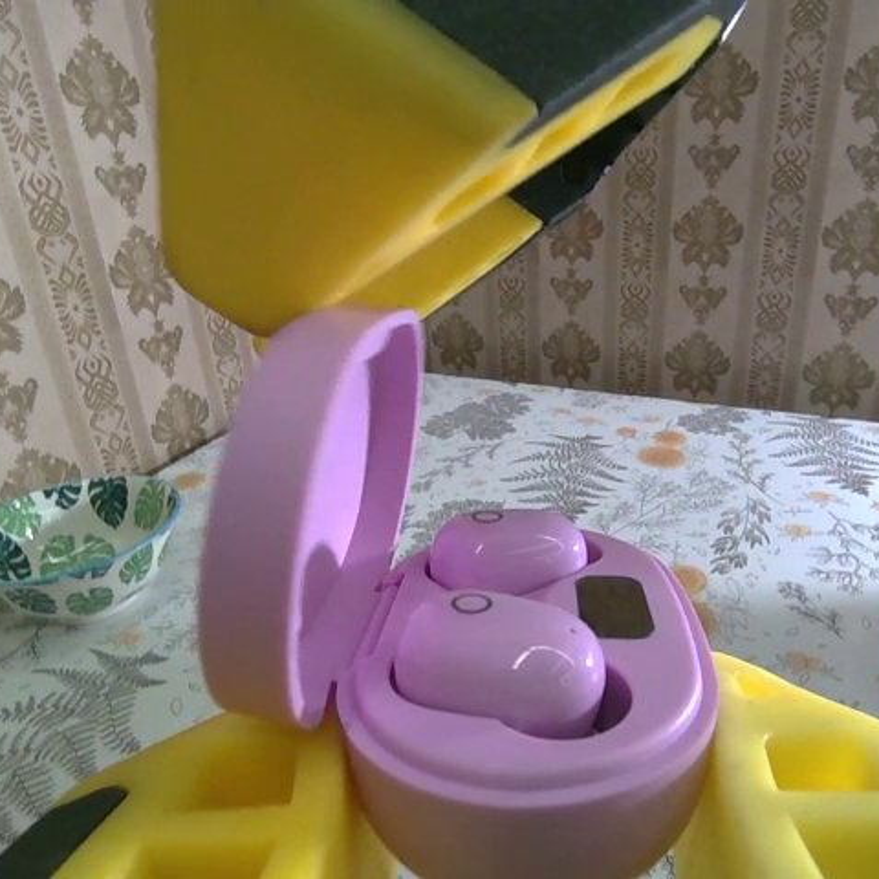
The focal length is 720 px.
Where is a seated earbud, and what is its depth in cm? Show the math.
Pixel: (511, 660)
Opposite edges: (403, 633), (603, 686)
Size in pixels = √((603 - 403)² + (686 - 633)²) = 207 px
True size ≈ 2.0 cm
Depth = focal length · true size / size in pixels = 720 · 2.0 / 207 = 7.0 cm
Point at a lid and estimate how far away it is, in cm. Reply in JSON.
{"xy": [317, 458], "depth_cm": 5.8}
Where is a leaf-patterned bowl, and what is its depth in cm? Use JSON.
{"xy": [68, 550], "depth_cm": 46.1}
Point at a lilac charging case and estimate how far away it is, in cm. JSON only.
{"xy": [471, 797], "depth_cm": 5.8}
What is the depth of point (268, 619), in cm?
5.5
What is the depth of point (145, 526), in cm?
46.9
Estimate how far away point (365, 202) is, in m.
0.064
